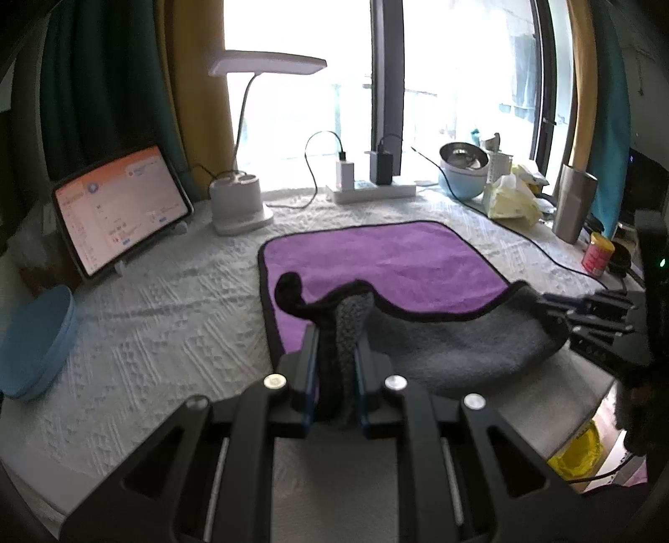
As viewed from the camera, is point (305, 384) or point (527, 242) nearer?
point (305, 384)

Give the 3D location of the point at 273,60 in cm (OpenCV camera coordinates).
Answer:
(-6.7, -24.0, 21.2)

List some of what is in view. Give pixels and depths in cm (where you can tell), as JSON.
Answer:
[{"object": "blue pot", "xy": [464, 176], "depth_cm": 45.2}, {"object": "white textured table cover", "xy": [167, 318], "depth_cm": 23.9}, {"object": "desk lamp", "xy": [241, 201], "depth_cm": 41.3}, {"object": "stand", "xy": [120, 268], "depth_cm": 29.5}, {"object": "blue bowl", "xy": [38, 343]}]

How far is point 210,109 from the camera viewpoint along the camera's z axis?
1.259 ft

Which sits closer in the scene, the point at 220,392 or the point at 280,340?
the point at 220,392

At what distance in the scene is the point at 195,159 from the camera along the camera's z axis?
17.57 inches

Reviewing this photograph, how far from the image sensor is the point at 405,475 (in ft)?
0.148

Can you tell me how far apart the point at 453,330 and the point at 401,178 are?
0.454 metres

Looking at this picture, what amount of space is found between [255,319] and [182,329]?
8.0 centimetres

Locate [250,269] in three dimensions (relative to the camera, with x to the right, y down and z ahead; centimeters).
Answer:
(-10.3, -0.2, 31.3)

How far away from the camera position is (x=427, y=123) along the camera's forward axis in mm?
1898

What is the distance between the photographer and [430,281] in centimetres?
28.4

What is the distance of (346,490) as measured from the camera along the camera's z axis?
0.118 meters

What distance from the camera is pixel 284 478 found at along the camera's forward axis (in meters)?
0.125

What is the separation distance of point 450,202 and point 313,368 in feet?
1.705

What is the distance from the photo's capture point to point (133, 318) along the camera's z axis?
0.232 m

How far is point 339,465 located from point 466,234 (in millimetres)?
382

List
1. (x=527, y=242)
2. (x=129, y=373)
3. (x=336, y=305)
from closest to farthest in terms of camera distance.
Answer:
(x=336, y=305)
(x=129, y=373)
(x=527, y=242)
